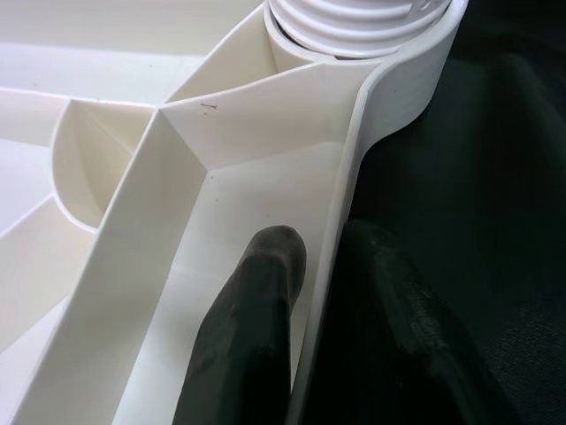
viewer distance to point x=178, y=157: 13.5 cm
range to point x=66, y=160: 13.7 cm
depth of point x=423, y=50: 9.9 cm
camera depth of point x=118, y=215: 11.0 cm
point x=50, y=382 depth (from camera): 9.2 cm
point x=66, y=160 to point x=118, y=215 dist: 4.7 cm
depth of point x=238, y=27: 13.6 cm
